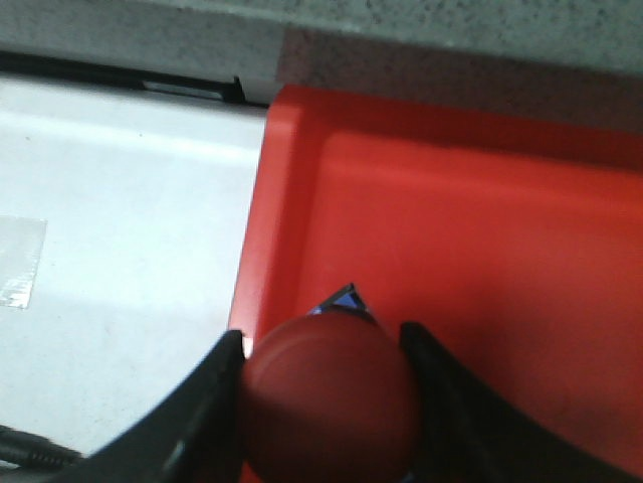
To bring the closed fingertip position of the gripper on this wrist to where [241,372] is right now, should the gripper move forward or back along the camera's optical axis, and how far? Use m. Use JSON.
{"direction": "back", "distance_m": 0.020}

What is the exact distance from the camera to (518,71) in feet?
0.504

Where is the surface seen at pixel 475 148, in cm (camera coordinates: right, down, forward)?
(7.2, -3.9, 23.4)

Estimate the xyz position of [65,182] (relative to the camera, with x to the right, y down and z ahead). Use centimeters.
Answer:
(-12.4, -2.3, 23.7)

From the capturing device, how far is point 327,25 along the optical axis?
0.488ft

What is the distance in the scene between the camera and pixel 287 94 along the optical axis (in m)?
0.207

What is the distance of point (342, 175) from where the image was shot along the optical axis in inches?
9.27

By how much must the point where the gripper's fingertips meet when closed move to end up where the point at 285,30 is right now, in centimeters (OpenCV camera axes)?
(-1.3, -9.4, 3.6)

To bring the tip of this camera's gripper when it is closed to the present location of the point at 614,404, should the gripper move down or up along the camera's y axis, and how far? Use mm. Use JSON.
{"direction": "down", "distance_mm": 42}

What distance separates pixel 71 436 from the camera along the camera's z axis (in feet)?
0.687

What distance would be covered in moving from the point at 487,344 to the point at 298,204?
0.105 m

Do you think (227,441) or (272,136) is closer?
(227,441)

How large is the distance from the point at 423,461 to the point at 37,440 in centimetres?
18.3

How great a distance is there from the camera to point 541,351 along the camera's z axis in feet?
0.716

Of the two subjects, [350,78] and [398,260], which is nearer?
[350,78]

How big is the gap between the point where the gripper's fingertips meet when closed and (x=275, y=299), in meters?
0.094

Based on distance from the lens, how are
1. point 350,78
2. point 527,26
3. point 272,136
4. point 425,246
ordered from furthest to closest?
point 425,246
point 272,136
point 350,78
point 527,26

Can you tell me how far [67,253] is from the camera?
230mm

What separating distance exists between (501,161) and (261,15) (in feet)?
0.454

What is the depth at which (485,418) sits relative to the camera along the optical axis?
0.076 metres

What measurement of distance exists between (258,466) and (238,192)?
0.531 ft

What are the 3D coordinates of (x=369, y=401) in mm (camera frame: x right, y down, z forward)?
(8, 31, 90)

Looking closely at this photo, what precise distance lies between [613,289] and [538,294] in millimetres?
34

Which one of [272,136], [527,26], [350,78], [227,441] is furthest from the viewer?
[272,136]

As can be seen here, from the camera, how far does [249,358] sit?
0.097 meters

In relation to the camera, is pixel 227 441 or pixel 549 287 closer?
pixel 227 441

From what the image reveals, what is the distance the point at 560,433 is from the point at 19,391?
0.756ft
